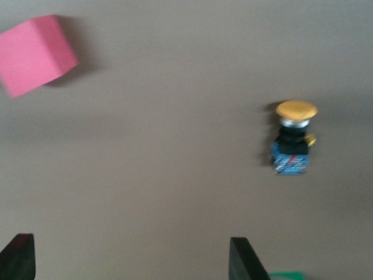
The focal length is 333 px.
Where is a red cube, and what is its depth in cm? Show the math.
Pixel: (30, 56)
Edge pixels: (15, 25), (46, 84)
Size in the image = √((46 - 15)² + (84 - 25)²) = 67 px
Physical size ≈ 6.0 cm
Distance = focal length × physical size / size in the image = 333 × 6.0 / 67 = 29.8 cm
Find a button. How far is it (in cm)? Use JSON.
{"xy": [292, 138], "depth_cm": 35.9}
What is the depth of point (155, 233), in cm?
45.8
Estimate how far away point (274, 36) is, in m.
0.345
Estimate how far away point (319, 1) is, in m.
0.328
